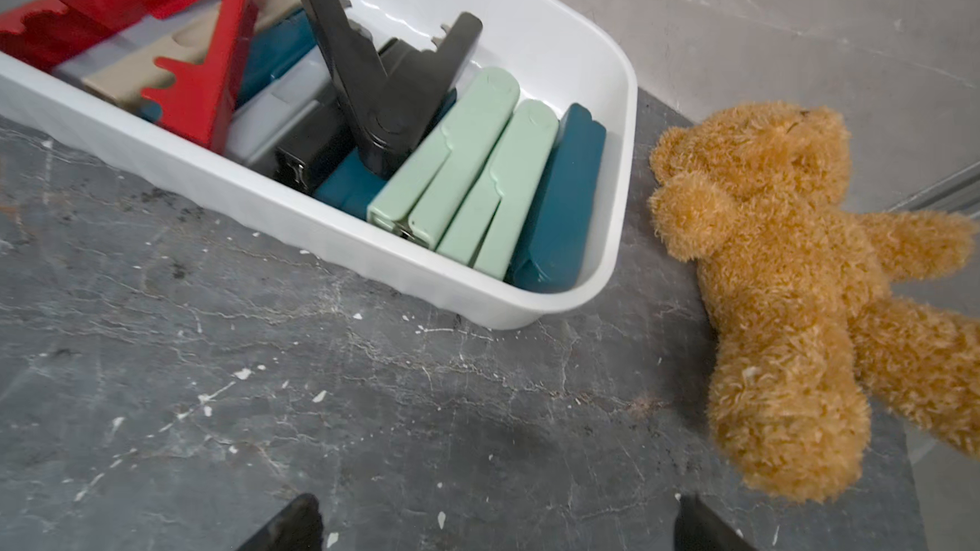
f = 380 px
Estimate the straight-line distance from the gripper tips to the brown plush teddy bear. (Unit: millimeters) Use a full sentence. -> The Euclidean distance from the gripper fingertips to the brown plush teddy bear is 260 millimetres.
